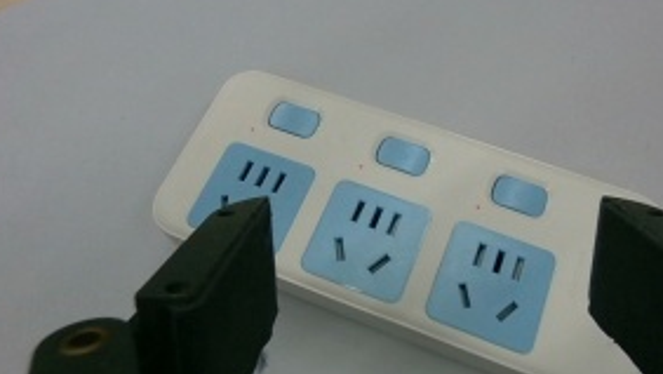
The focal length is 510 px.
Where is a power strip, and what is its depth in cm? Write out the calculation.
Position in the image: (436, 229)
Opposite edges: (385, 327), (450, 133)
Span in the image = sqrt((450 - 385)^2 + (327 - 133)^2) = 205 px
True span: about 7.1 cm
Depth = focal length * true span / span in the image = 510 * 7.1 / 205 = 17.7 cm
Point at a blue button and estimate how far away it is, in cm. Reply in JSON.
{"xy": [400, 154], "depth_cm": 18.0}
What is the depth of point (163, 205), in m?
0.173
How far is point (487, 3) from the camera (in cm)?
24.9
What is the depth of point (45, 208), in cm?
20.5
